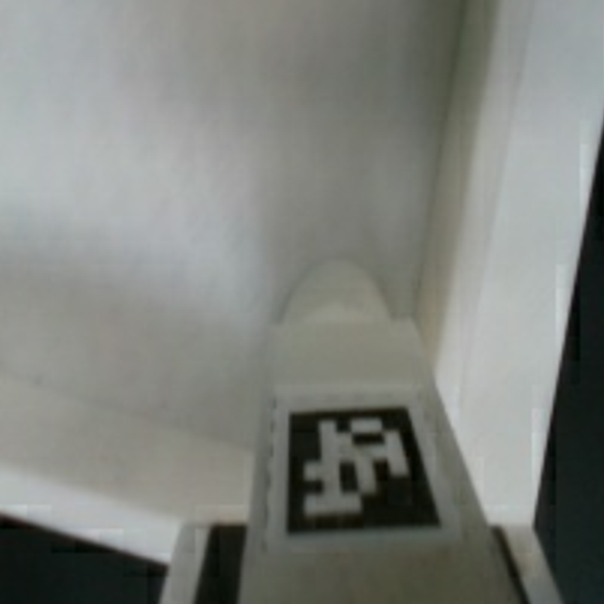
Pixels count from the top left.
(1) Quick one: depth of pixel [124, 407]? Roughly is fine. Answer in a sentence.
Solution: Pixel [124, 407] sits 13 cm from the camera.
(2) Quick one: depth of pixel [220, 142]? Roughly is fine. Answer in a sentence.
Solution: Pixel [220, 142] sits 13 cm from the camera.
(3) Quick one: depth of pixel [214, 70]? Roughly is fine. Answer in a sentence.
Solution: Pixel [214, 70] sits 12 cm from the camera.
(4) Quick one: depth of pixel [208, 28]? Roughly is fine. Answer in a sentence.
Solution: Pixel [208, 28] sits 12 cm from the camera.
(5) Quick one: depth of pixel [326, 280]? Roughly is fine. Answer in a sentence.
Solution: Pixel [326, 280] sits 12 cm from the camera.
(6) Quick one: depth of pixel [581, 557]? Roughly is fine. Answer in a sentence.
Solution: Pixel [581, 557] sits 13 cm from the camera.
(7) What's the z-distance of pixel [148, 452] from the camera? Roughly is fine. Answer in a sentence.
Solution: From the viewpoint of this photo, pixel [148, 452] is 12 cm away.
